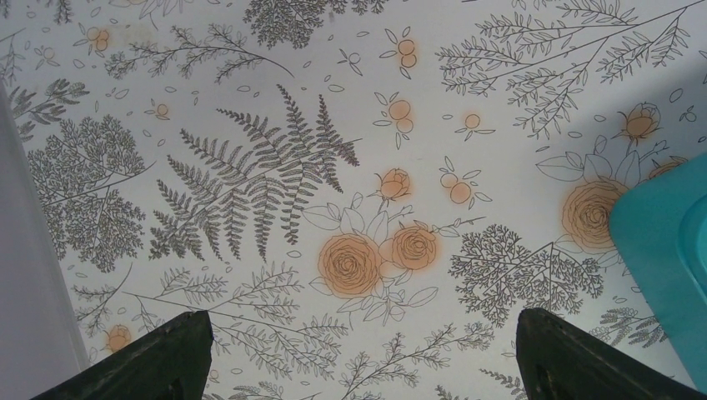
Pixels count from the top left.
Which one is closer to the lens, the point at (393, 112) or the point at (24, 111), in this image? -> The point at (393, 112)
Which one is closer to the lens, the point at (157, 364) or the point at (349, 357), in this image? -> The point at (157, 364)
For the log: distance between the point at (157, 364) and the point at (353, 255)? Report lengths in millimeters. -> 157 millimeters
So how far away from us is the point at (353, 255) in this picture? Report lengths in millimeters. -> 223 millimeters
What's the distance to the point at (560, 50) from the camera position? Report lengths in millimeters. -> 200 millimeters
